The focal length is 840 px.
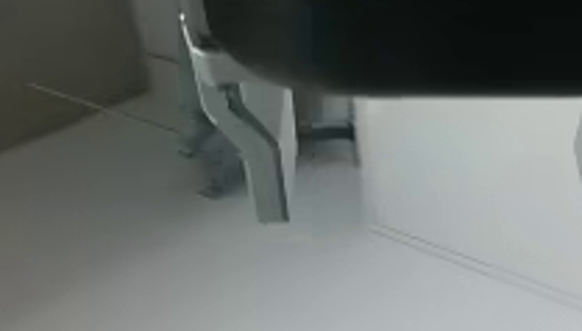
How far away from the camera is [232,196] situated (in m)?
2.133

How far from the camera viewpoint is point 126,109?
272.7 centimetres

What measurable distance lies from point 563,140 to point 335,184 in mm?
782

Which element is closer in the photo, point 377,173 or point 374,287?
point 374,287

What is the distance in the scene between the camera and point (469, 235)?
5.605ft

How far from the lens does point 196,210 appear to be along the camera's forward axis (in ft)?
6.871

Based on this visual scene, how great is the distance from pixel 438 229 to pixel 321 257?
0.870 feet

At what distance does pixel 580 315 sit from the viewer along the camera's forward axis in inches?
61.65

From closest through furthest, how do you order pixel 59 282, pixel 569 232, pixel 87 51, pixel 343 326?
pixel 569 232
pixel 343 326
pixel 59 282
pixel 87 51

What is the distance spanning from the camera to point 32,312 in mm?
1791

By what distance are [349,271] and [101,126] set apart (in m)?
1.125

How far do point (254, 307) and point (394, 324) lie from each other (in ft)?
0.942

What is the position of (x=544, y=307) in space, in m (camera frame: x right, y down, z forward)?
(0.488, 0.275, 1.602)

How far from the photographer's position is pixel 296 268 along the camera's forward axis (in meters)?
1.816

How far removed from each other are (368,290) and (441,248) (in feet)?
0.625

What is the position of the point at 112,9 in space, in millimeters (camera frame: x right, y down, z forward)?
(-547, -483, 2683)

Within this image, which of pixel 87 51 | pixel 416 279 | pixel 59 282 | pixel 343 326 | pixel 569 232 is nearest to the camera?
pixel 569 232

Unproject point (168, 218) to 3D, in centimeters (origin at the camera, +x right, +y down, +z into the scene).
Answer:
(-29.1, 12.6, 207.1)

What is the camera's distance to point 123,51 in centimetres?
275.7

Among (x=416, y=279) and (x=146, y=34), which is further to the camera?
(x=146, y=34)

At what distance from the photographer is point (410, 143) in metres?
1.727

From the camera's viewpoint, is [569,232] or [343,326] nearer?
[569,232]

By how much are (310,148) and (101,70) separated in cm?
78.6
